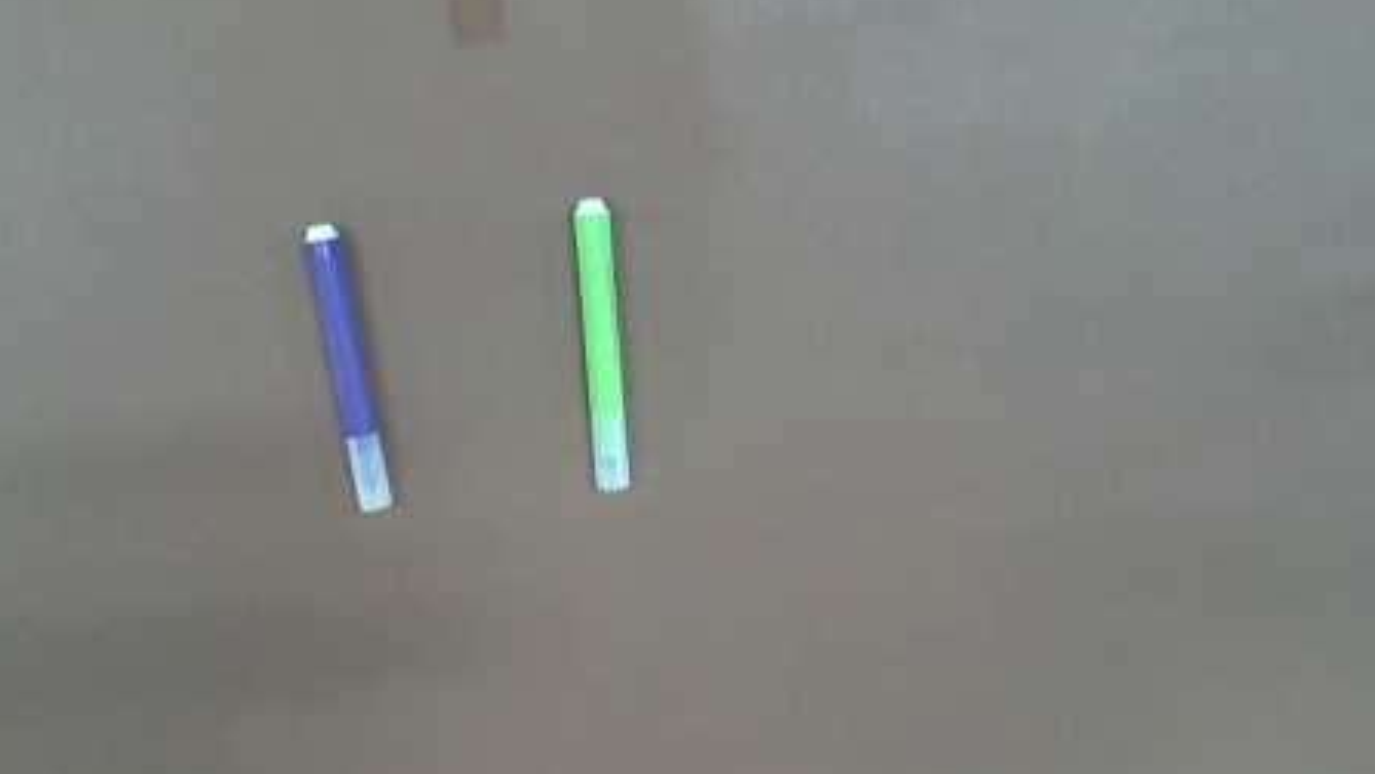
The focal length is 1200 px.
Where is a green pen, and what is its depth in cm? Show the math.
Position in the image: (593, 217)
Edge pixels: (591, 198), (612, 490)
Span in the image = √((612 − 591)² + (490 − 198)²) = 293 px
Actual span ≈ 13.4 cm
Distance from the camera = focal length × actual span ÷ span in the image = 1200 × 13.4 ÷ 293 = 54.9 cm
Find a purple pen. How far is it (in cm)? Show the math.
Position in the image: (331, 279)
Edge pixels: (321, 228), (377, 509)
Span in the image = √((377 − 321)² + (509 − 228)²) = 287 px
Actual span ≈ 13.3 cm
Distance from the camera = focal length × actual span ÷ span in the image = 1200 × 13.3 ÷ 287 = 55.6 cm
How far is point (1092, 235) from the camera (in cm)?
54.0
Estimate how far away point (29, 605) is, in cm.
57.7
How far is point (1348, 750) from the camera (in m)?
0.582
